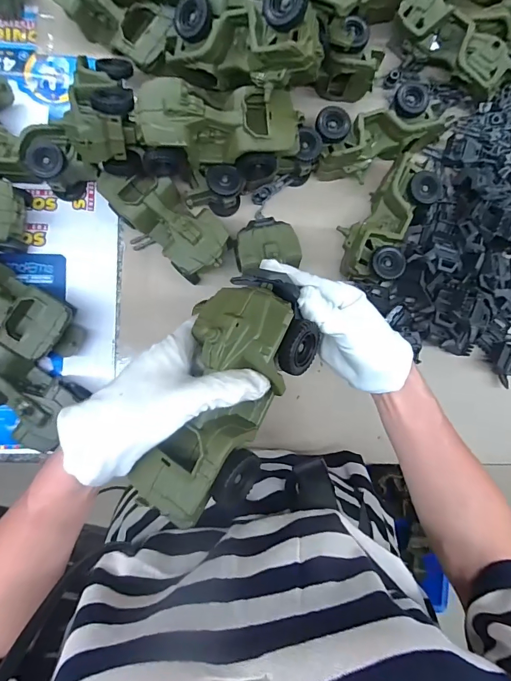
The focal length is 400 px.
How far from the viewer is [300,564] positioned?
26.5cm

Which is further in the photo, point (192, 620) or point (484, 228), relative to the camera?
point (484, 228)

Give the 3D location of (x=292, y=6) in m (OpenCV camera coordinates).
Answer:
(0.036, -0.321, 0.382)

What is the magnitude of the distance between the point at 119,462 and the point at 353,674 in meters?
0.182

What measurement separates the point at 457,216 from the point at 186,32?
42.0 centimetres

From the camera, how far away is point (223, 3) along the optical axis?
1.434 ft

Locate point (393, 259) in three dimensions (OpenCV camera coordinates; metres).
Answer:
(0.176, -0.103, 0.506)

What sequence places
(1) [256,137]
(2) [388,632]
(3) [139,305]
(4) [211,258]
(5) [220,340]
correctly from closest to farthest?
(2) [388,632] → (5) [220,340] → (1) [256,137] → (4) [211,258] → (3) [139,305]

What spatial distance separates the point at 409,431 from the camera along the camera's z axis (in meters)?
0.351

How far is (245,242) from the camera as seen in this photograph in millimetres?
506

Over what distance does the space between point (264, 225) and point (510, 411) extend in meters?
0.517

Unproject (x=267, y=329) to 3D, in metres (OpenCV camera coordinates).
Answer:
(0.009, -0.008, 0.287)

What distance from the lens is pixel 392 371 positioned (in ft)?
1.099

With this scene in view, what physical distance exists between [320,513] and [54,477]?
20.0 centimetres

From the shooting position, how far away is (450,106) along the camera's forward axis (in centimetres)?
59.8

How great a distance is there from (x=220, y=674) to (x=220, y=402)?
145 mm

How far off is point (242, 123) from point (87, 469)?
38.7cm

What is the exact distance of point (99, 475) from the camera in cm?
26.9

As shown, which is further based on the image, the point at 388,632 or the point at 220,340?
the point at 220,340

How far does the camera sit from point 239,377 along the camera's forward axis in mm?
284

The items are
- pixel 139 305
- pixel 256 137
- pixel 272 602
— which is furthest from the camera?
pixel 139 305

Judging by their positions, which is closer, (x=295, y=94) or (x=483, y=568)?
(x=483, y=568)

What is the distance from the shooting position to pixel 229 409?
1.037ft
